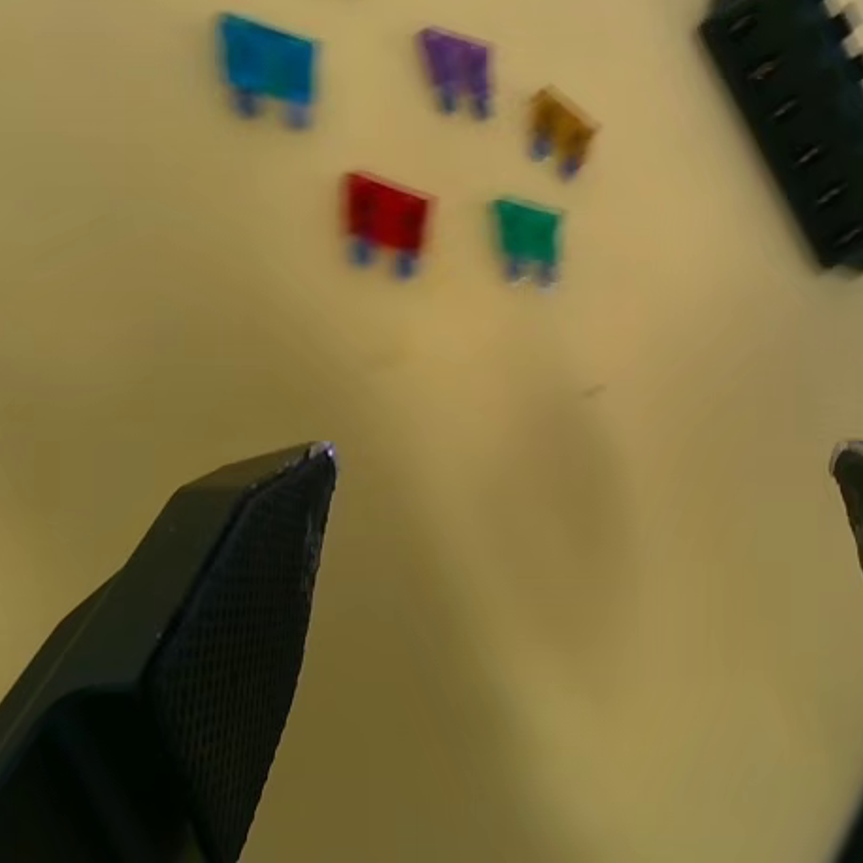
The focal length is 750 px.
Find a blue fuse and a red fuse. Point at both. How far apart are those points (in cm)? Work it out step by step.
Blue fuse: pixel (266, 63), depth ≈ 15.4 cm
Red fuse: pixel (385, 213), depth ≈ 16.0 cm
Difference in the image plane ≈ 3.9 cm
Depth difference = 16.0 − 15.4 = 0.6 cm
Distance = √(difference in the image plane² + depth difference²) = √(3.9² + 0.6²) = 3.9 cm
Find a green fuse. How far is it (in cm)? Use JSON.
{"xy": [526, 223], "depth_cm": 18.5}
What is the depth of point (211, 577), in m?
0.064
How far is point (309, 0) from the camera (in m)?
0.172
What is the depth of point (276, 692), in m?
0.079
